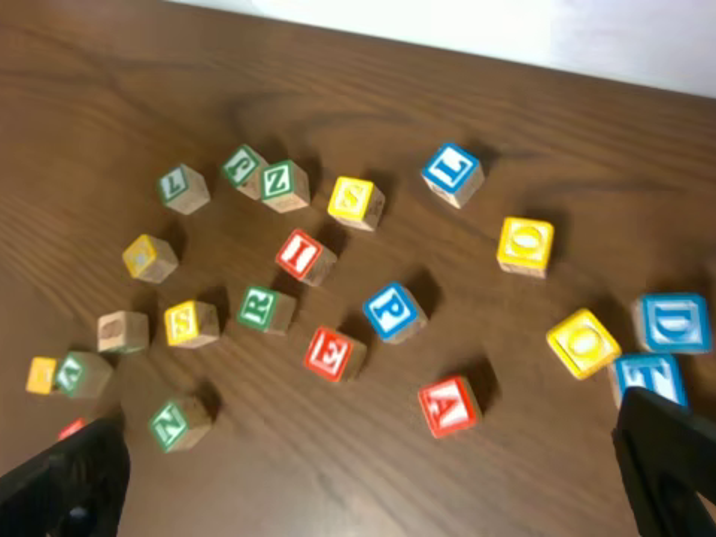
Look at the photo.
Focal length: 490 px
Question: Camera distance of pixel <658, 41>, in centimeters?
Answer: Estimated at 29.2 cm.

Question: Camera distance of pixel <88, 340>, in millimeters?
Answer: The camera is 465 mm from pixel <88, 340>.

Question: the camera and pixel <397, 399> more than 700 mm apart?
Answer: no

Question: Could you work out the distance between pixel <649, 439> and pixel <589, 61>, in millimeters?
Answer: Around 327 mm, point to point.

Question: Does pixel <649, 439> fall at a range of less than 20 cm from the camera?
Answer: yes

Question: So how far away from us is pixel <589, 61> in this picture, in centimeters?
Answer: Depth: 33.6 cm.

